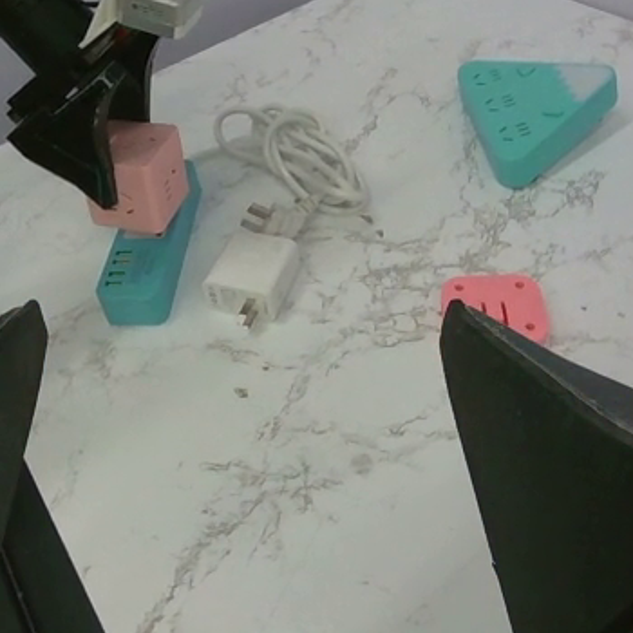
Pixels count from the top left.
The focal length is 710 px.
**If this image loads line by line from the top down, which of the pink square adapter at (147, 151) or the green rectangular plug adapter at (141, 268) appears on screen first?**
the pink square adapter

**As the camera sees it, are both 'the gripper isn't right of the pink square adapter at (147, 151)' and 'the pink square adapter at (147, 151) isn't left of the gripper' true?**
no

